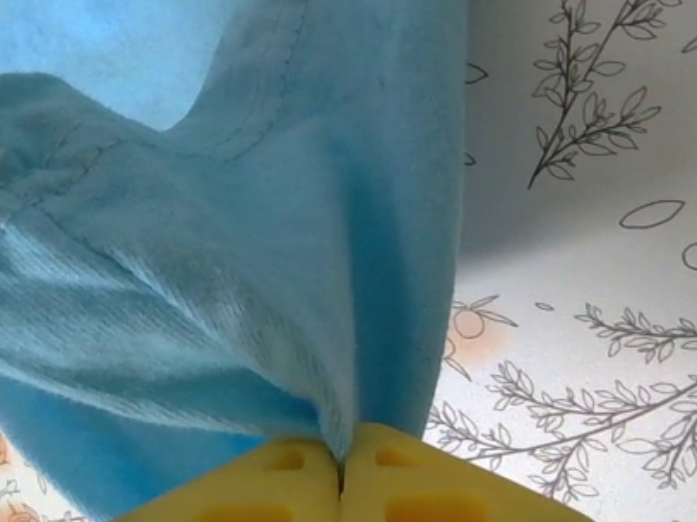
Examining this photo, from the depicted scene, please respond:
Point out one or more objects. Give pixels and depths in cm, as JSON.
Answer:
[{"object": "light blue t-shirt", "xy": [120, 50], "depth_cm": 16.9}]

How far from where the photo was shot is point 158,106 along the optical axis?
168mm

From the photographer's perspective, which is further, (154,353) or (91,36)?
(91,36)

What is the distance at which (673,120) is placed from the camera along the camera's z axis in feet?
0.387

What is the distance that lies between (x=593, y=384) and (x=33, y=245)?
0.109 meters

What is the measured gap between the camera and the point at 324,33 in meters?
0.138

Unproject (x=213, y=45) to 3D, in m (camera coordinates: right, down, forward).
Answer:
(-0.033, -0.052, 0.157)

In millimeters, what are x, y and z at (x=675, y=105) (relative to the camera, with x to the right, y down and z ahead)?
(58, -28, 117)

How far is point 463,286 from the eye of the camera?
0.476ft

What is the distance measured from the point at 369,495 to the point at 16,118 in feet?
0.201

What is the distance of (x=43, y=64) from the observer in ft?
0.586

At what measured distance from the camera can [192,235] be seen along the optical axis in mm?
81

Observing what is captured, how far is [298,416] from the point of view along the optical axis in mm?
87

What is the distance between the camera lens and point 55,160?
0.081 metres

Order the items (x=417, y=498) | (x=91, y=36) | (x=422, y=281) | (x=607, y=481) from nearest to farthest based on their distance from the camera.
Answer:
(x=417, y=498) < (x=422, y=281) < (x=607, y=481) < (x=91, y=36)

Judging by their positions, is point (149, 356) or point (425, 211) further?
point (425, 211)

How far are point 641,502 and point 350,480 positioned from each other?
0.089 metres

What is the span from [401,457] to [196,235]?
37 mm
